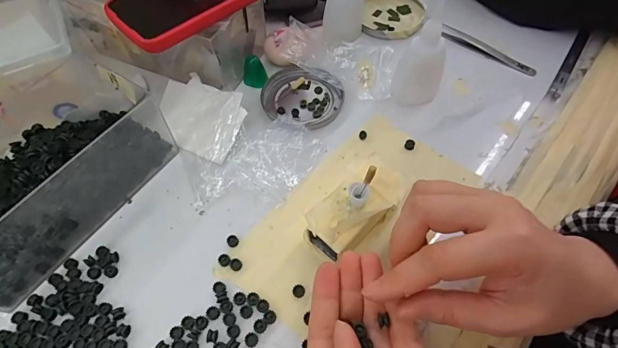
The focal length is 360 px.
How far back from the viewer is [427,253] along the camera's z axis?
0.185 m

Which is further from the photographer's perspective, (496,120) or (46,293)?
(496,120)

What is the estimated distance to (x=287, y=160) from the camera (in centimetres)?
31.2

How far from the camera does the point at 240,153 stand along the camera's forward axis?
30.9cm

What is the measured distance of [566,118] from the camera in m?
0.326

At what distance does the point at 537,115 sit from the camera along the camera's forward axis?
1.120 ft

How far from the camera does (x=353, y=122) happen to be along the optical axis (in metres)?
0.341

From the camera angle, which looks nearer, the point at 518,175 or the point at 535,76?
the point at 518,175

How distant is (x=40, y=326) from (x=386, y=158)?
0.948ft

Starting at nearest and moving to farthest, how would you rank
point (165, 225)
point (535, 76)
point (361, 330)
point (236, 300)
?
point (361, 330), point (236, 300), point (165, 225), point (535, 76)

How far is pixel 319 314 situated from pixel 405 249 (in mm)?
63

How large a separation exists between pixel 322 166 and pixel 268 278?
0.350 feet

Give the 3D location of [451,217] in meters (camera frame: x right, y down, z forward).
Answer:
(0.075, 0.023, 0.191)

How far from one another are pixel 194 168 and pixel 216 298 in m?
0.117

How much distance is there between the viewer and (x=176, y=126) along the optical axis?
336mm

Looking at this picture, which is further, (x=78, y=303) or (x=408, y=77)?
(x=408, y=77)

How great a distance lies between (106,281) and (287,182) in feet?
0.506

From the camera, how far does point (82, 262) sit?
0.894ft

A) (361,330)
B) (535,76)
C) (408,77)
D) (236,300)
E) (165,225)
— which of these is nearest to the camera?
(361,330)

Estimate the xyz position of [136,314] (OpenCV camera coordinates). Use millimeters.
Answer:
(-121, 98, 253)

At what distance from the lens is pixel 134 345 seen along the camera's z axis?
0.242 m

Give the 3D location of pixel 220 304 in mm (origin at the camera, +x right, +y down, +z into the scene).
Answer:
(-62, 92, 254)

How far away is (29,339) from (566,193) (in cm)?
41.3
